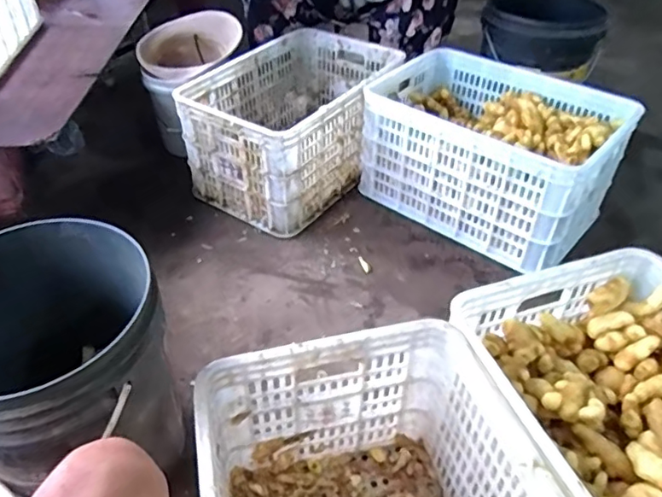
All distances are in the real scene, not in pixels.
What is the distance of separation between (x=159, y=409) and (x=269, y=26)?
45.51 inches

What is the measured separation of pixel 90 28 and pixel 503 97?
120.0 cm

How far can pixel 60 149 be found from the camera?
1593 millimetres

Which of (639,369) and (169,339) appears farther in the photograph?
(169,339)

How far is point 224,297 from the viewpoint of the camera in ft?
3.879

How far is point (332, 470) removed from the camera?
2.891 ft

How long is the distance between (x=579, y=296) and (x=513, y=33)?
0.868 meters

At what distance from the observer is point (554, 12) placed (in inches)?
58.63

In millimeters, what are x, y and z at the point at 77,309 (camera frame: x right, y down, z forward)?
(-386, 93, 820)

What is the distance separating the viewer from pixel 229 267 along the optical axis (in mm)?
1265

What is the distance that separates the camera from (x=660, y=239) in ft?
4.582

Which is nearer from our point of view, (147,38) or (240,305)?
(240,305)

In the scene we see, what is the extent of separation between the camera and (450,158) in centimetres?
125.3

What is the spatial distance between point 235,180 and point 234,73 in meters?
0.320

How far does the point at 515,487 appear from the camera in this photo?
65.7cm

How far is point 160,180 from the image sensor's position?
155.0 cm

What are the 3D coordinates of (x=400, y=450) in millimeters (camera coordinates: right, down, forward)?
(112, 330, 916)

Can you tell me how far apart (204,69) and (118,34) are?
332 millimetres

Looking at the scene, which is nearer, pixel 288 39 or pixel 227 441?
pixel 227 441

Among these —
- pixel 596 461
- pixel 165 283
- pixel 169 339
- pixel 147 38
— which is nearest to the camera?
pixel 596 461

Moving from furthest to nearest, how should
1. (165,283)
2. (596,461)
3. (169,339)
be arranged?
(165,283), (169,339), (596,461)

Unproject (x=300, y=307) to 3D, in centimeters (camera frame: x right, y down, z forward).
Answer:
(-6.5, 12.5, 116.4)

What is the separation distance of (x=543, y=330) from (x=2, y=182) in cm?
129.5
